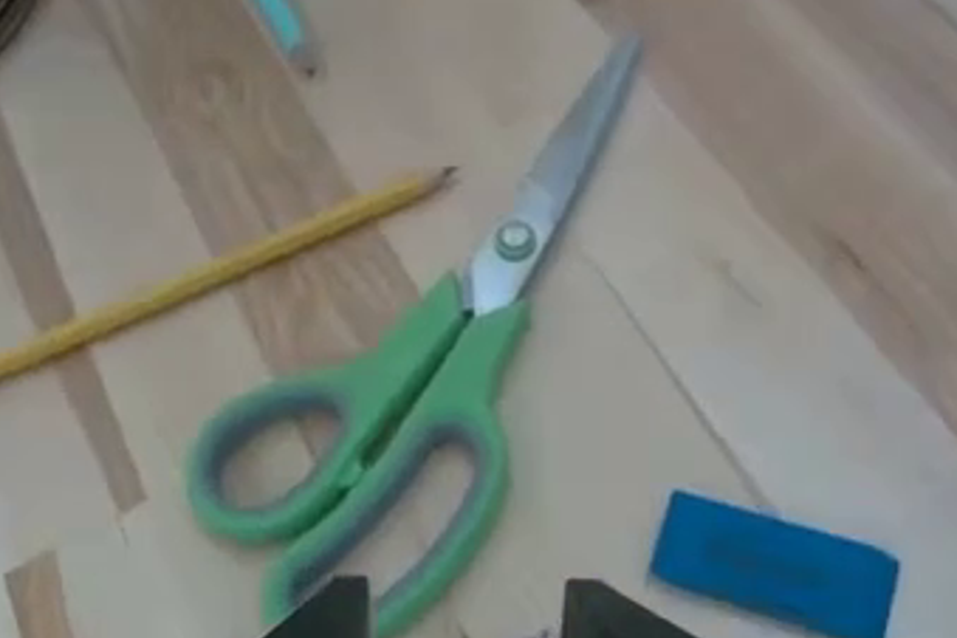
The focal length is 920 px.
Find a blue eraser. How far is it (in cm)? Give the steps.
Position in the image: (808, 577)
Edge pixels: (762, 615), (792, 523)
Span in the image = √((792 − 762)² + (615 − 523)²) = 97 px
True span ≈ 2.1 cm
Depth = focal length × true span / span in the image = 920 × 2.1 / 97 = 19.9 cm
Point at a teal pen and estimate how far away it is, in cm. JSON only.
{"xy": [275, 9], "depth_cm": 29.8}
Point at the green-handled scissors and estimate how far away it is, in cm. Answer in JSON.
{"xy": [407, 396], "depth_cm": 23.4}
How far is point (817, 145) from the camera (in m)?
0.242
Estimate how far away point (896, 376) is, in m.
0.214
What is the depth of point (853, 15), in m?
0.255
